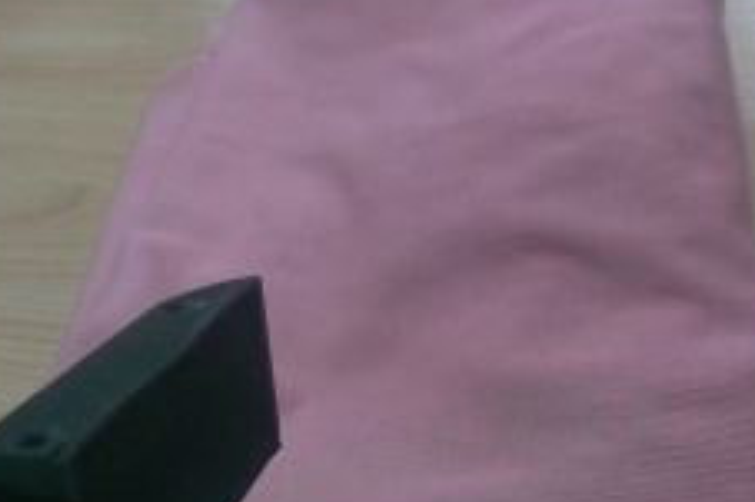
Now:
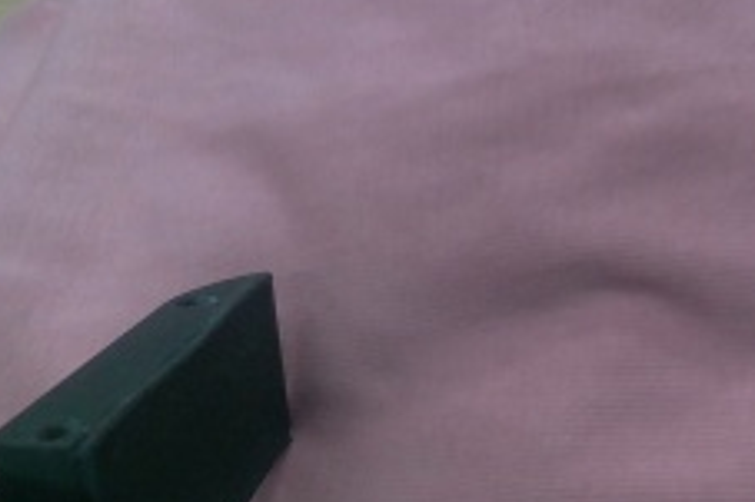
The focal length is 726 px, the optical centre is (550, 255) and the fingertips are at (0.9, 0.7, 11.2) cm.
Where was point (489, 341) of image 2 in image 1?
[469, 283]
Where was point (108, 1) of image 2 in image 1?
[234, 67]
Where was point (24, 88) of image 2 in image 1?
[180, 124]
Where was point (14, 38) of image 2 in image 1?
[171, 90]
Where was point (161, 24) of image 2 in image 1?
[269, 83]
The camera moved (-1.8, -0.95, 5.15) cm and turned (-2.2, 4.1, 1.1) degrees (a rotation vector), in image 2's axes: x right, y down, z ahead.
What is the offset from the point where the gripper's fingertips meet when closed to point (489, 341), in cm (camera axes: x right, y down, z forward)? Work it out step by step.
In image 1: (469, 283)
Lens distortion: small
With the camera's turn undone = (469, 283) rotated by (2.2, -4.1, -1.1) degrees = (416, 257)
Disparity in y = 257 - 341 = -84 px
Pixels from centre = 257 - 255 = 2 px
Depth = (focal length · move down - pixels from centre · move ahead) / disparity = (726 · (-0.95) - 2 · 5.15) / (-84) = (-689.7 - 10.3) / (-84) = -700 / (-84) = 8.3 cm
Right of the camera = (x - centre x) · depth / focal length = (489 - 550) · 8.3 / 726 = -0.7 cm
Down from the camera = (y - centre y) · depth / focal length = (341 - 255) · 8.3 / 726 = 1.0 cm
From the fingertips = (right, down, depth) - fingertips = (-0.7, 1.0, 8.3) - (0.9, 0.7, 11.2) = (-1.6, 0.3, -2.9) cm
Would the fingertips close on that exact spot? maybe
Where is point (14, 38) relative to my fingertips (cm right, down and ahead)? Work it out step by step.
In image 1: (171, 90)
Lens distortion: small
With the camera's turn undone = (171, 90) rotated by (2.2, -4.1, -1.1) degrees = (94, 61)
Disparity in x = 94 - 14 = 80 px
Pixels from centre = 94 - 550 = -456 px
Depth = (focal length · move right - pixels from centre · move ahead) / disparity = (726 · (-1.8) - (-456) · 5.15) / 80 = (-1306.8 - (-2348.4)) / 80 = 1041.6 / 80 = 13.0 cm
Right of the camera = (x - centre x) · depth / focal length = (14 - 550) · 13.0 / 726 = -9.6 cm
Down from the camera = (y - centre y) · depth / focal length = (38 - 255) · 13.0 / 726 = -3.9 cm
From the fingertips = (right, down, depth) - fingertips = (-9.6, -3.9, 13.0) - (0.9, 0.7, 11.2) = (-10.5, -4.6, 1.8) cm
Would the fingertips close on that exact spot? no
